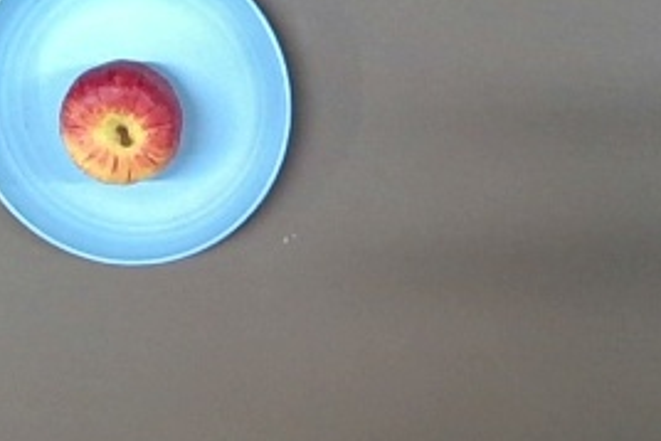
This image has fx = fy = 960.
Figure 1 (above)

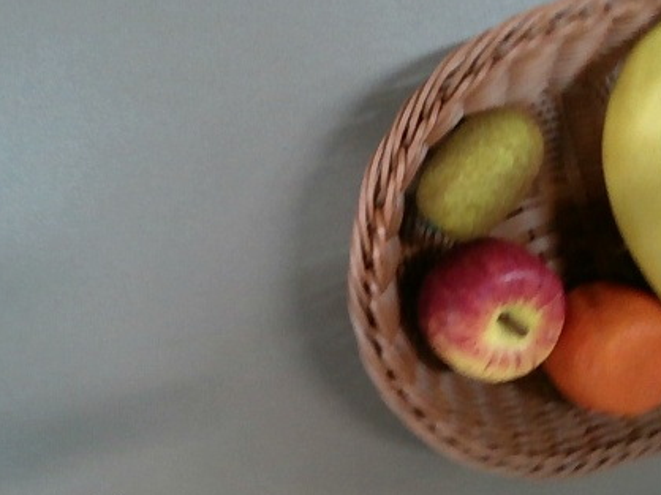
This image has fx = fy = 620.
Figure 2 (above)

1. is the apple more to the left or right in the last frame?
Right
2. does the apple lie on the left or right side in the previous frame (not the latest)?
Left
